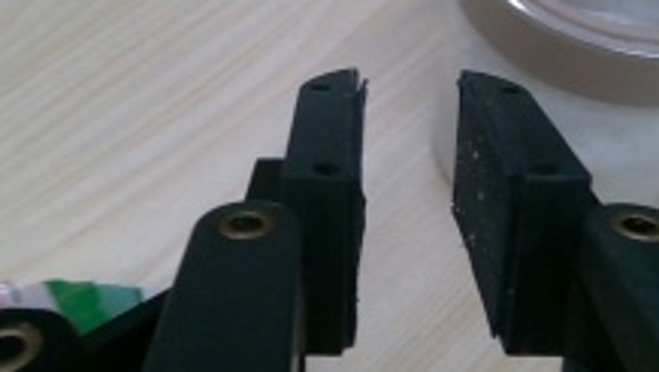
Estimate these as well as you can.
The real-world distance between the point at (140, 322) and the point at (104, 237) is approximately 0.151 meters.
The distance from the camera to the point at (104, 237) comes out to 0.217 meters.
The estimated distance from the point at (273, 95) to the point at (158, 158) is 0.046 meters.
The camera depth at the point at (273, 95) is 0.239 meters.
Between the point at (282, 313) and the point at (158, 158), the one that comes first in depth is the point at (282, 313).
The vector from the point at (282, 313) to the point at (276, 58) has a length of 0.193 meters.
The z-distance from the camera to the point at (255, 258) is 0.071 meters.
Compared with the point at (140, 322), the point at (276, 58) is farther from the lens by 0.172 meters.
